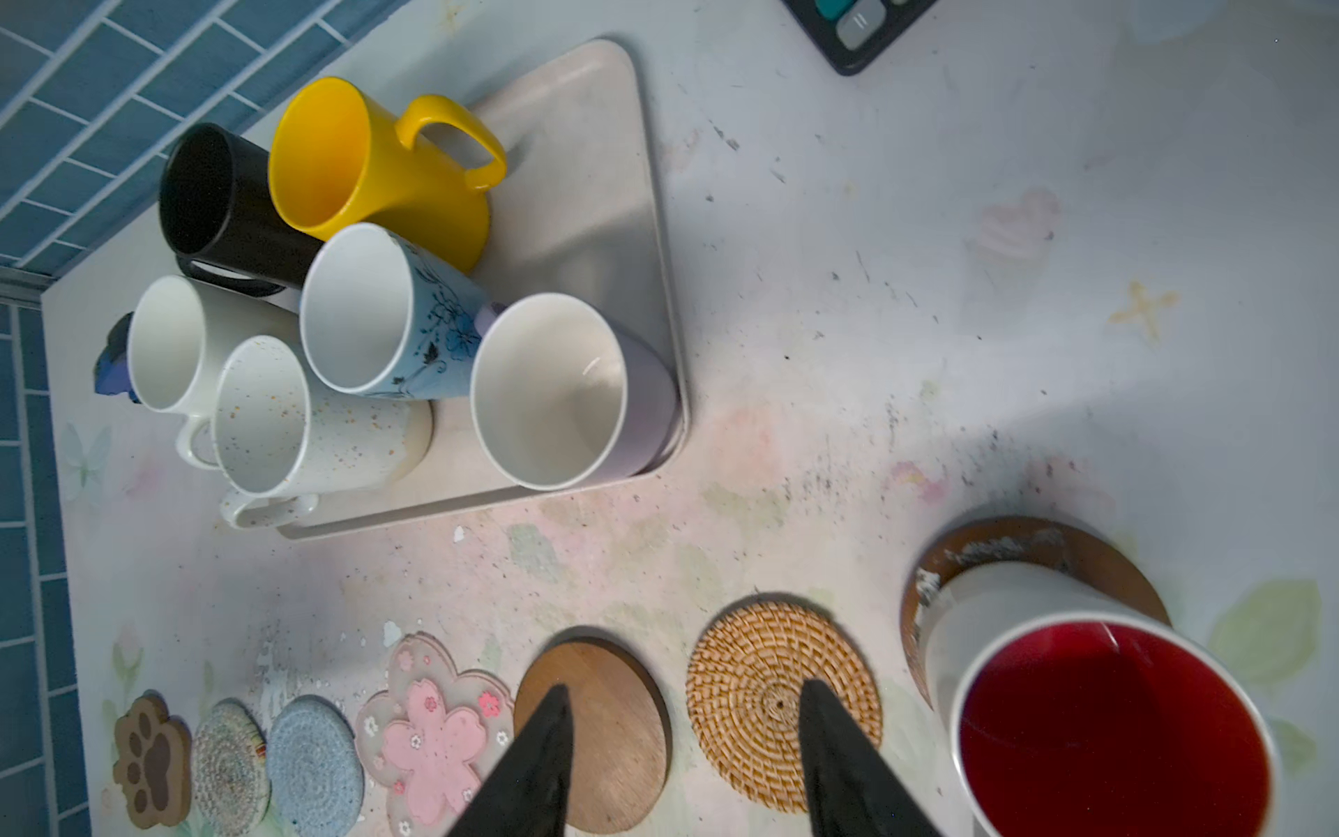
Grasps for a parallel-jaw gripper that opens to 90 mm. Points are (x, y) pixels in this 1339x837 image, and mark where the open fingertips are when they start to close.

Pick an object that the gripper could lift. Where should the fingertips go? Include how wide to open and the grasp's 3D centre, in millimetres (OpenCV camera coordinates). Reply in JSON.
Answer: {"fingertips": [[579, 527], [596, 428]], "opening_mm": 49, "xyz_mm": [-48, 21, 246]}

